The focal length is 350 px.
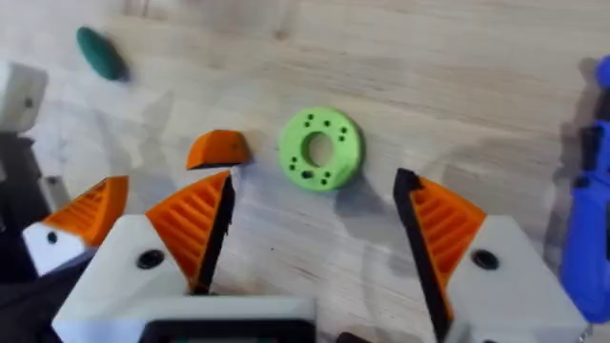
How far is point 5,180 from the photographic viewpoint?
0.950 feet

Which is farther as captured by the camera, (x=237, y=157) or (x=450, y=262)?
(x=237, y=157)

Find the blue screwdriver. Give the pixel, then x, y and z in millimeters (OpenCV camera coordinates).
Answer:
[586,239], at (211, 56, 264)

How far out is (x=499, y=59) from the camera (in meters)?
0.32

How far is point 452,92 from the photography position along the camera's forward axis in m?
0.33

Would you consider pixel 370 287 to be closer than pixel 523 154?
No

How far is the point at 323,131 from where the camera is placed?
0.36 meters

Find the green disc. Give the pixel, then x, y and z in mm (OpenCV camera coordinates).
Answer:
[321,150], at (14, -18, 374)

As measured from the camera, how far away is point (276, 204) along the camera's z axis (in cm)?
39.9

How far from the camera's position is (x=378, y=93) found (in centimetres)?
35.4

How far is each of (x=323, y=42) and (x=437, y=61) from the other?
0.12 meters

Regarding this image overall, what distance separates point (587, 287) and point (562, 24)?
21.7 cm

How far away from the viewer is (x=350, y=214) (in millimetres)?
369

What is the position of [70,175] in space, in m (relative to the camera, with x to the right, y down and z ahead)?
(-0.353, 0.014, 0.513)

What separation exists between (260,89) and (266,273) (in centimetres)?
21.4

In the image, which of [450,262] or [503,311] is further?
[450,262]

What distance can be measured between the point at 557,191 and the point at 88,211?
0.39 metres

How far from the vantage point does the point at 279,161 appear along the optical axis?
1.297 feet

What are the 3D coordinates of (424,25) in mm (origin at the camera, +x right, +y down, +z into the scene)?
(112, -137, 337)
